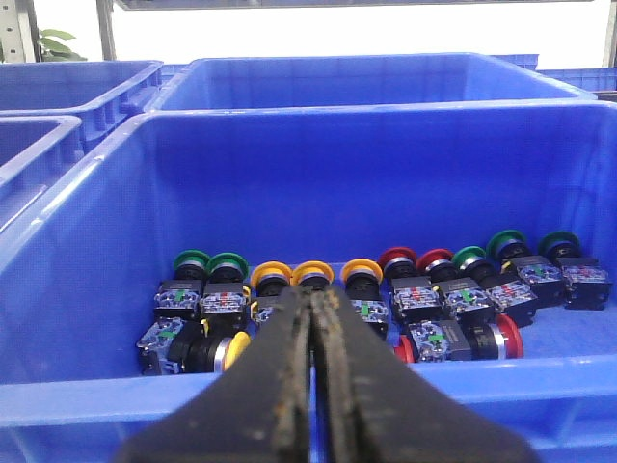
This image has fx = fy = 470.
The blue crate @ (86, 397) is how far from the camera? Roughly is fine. 14 cm
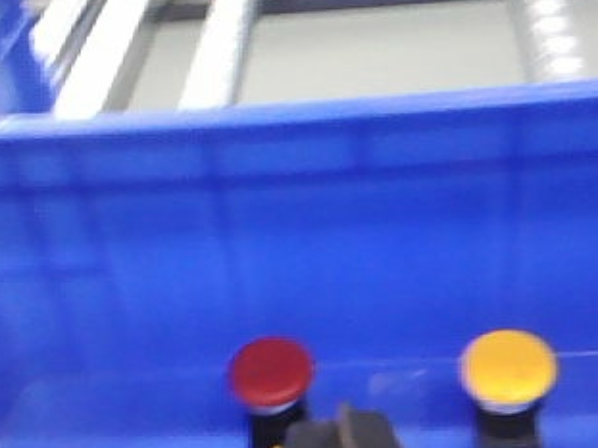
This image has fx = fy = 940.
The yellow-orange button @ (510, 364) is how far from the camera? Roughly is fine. 40 cm
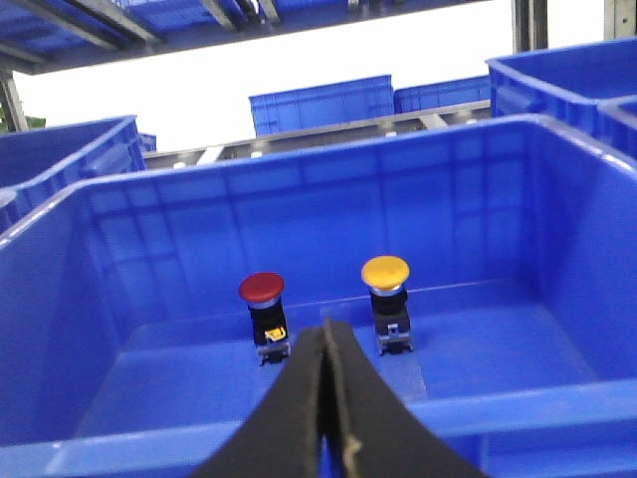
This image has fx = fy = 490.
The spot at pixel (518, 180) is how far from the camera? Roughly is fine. 45 cm
